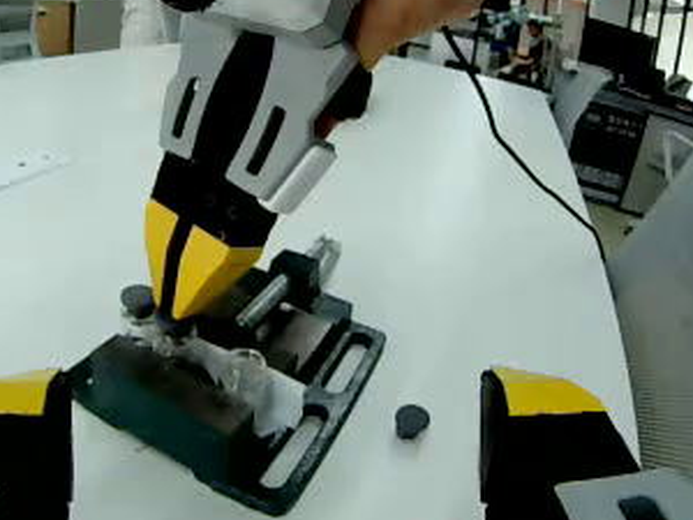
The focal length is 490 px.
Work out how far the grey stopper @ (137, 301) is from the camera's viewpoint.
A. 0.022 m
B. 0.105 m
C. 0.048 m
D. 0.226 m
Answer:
D
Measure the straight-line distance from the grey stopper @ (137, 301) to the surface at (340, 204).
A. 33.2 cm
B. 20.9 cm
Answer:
A
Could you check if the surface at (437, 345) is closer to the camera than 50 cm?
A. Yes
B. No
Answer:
A
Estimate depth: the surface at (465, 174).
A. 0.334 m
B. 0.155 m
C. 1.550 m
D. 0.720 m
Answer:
D
